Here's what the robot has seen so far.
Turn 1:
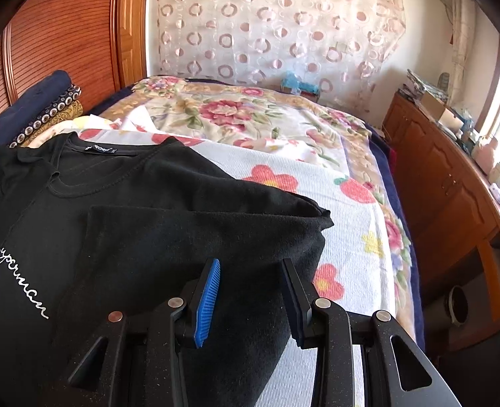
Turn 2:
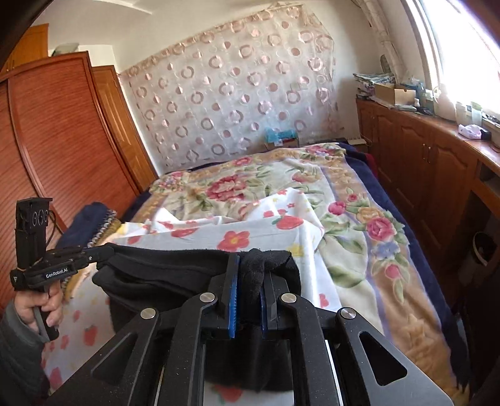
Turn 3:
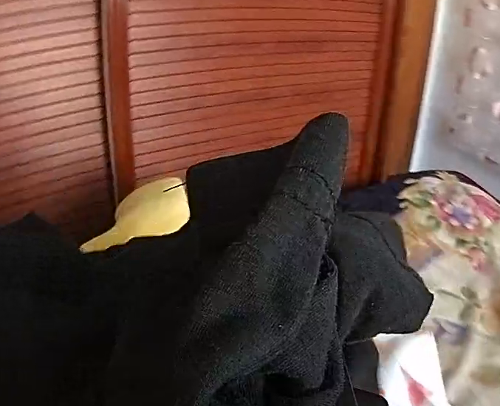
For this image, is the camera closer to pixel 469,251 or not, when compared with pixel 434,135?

Yes.

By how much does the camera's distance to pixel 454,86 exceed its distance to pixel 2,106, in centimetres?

107.2

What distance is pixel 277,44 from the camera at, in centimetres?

101.3

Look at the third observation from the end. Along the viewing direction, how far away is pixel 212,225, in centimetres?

12.8

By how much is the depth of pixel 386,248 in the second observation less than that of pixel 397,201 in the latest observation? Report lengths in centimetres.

73.5

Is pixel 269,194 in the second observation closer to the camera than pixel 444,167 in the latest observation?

Yes.

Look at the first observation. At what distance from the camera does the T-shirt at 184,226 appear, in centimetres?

12.7

